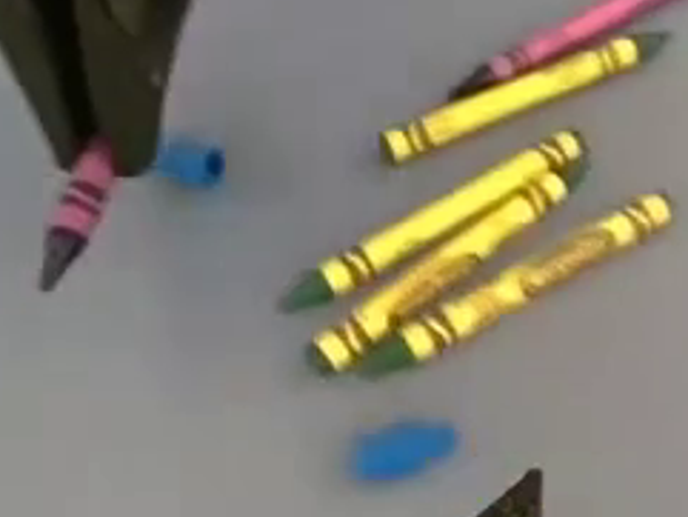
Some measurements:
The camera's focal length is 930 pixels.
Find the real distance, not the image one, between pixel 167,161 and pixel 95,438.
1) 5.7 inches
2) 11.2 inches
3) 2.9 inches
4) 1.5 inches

3) 2.9 inches

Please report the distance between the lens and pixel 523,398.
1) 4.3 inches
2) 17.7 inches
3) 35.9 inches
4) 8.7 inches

4) 8.7 inches

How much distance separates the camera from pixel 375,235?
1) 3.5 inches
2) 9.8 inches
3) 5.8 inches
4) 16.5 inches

2) 9.8 inches

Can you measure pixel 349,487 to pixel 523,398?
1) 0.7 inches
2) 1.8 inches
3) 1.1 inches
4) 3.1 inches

2) 1.8 inches

